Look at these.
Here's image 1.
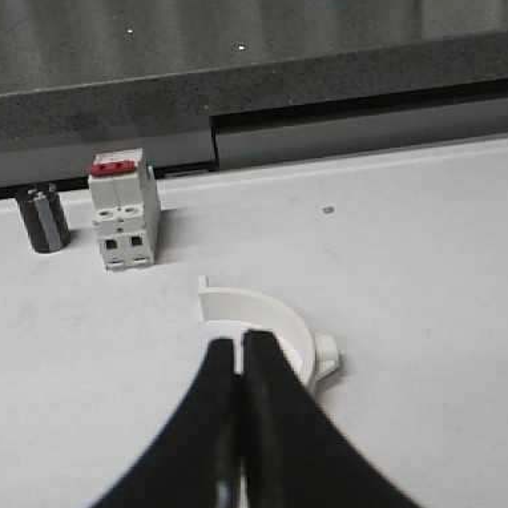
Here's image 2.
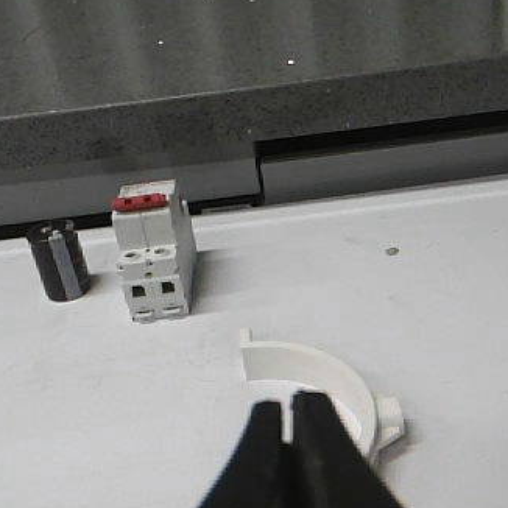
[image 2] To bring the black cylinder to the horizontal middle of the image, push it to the right.
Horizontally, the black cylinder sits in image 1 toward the left.
